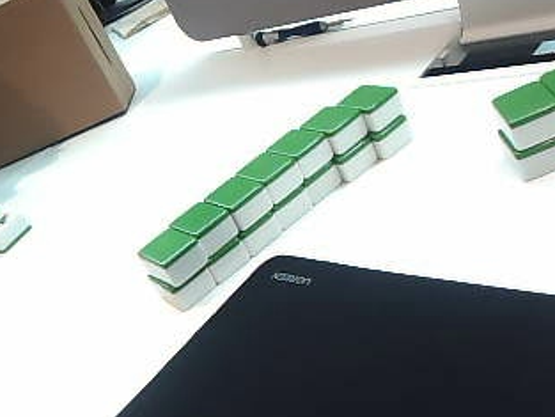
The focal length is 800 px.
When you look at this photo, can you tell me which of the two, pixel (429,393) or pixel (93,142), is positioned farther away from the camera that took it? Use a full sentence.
Comparing pixel (93,142) and pixel (429,393), the more distant object is pixel (93,142).
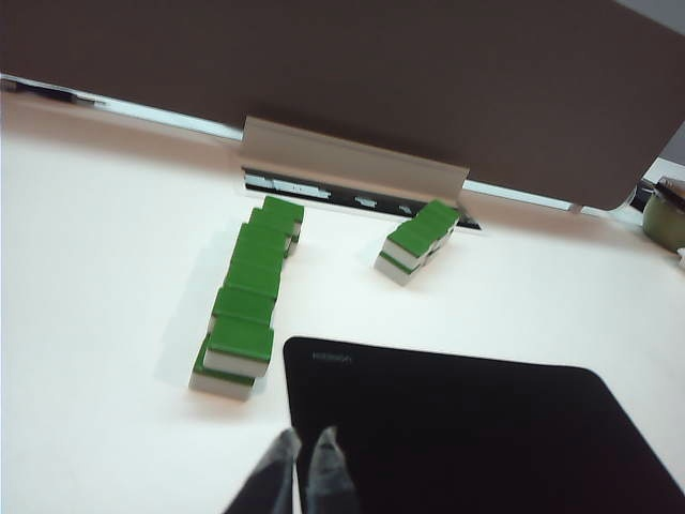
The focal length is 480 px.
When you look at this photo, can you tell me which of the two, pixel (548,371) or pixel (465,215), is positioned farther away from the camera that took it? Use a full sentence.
Comparing pixel (465,215) and pixel (548,371), the more distant object is pixel (465,215).
